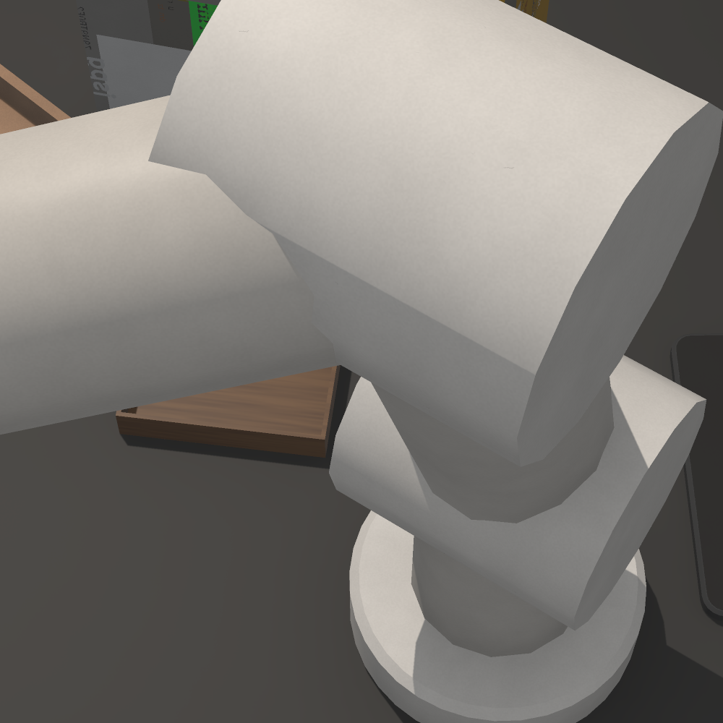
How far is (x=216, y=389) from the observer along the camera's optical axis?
45.2 centimetres

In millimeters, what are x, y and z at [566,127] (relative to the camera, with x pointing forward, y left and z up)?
(398, -44, 50)

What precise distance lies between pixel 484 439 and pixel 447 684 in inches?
13.55

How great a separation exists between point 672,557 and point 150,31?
1.093 ft

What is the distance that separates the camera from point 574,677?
0.755 meters

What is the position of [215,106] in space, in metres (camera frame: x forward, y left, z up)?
(0.414, 0.033, 0.057)

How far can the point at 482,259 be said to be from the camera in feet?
1.295

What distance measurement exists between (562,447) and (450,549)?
4.37 inches

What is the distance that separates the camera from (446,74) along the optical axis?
405 mm

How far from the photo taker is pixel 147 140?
42.8 centimetres

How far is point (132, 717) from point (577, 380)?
40.1cm

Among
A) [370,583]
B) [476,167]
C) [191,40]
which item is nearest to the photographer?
[476,167]

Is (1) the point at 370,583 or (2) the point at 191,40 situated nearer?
(1) the point at 370,583

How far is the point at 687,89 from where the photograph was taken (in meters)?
0.960

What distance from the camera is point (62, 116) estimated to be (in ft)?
3.022

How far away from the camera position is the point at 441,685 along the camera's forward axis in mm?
754

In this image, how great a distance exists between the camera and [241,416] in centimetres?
85.5

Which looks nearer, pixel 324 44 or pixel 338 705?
pixel 324 44

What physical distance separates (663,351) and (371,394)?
0.267 metres

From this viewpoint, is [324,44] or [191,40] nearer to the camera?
[324,44]

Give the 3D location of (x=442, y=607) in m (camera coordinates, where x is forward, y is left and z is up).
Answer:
(0.744, -0.032, -0.099)

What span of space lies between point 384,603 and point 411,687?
0.038m

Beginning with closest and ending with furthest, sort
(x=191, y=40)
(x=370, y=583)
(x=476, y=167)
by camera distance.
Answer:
(x=476, y=167), (x=370, y=583), (x=191, y=40)
